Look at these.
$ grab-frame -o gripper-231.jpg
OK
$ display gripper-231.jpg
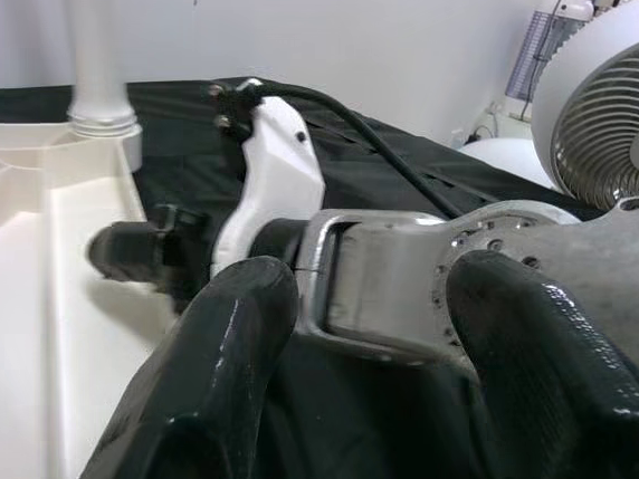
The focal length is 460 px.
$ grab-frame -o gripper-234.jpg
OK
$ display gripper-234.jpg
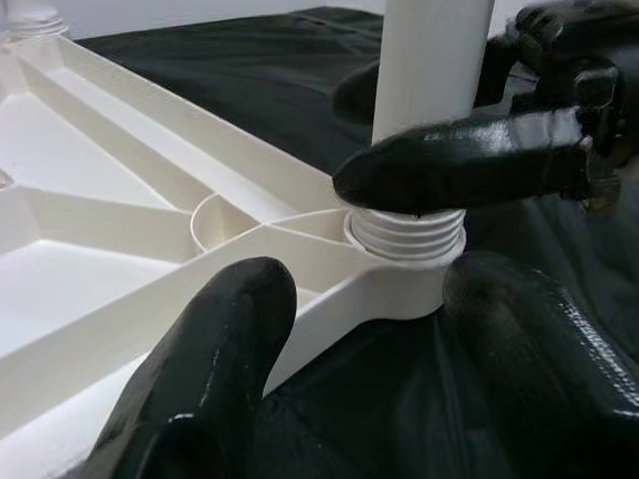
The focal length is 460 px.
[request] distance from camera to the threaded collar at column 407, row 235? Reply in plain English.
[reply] About 16.5 cm from the camera.
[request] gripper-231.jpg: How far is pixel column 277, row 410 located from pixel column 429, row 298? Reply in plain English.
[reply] It's about 10.4 cm.
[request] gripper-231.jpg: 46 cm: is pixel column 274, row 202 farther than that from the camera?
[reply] No.
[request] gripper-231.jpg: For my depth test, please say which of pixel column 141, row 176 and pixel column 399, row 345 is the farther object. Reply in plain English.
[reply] Pixel column 141, row 176 is further.
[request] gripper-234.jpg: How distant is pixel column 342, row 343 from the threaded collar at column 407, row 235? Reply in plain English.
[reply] About 5.1 cm apart.
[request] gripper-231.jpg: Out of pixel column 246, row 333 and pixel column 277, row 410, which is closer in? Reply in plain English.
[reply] Going with pixel column 246, row 333.
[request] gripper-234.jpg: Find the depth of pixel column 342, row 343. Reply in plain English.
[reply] Close to 18.0 cm.
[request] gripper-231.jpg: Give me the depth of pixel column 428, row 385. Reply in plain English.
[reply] 23.1 cm, roughly.
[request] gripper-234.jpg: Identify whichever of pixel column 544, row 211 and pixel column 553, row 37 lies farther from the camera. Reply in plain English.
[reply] pixel column 544, row 211
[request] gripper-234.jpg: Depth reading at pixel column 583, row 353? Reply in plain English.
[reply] It's 5.9 cm away.
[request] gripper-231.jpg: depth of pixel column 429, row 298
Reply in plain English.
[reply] Depth: 14.4 cm.
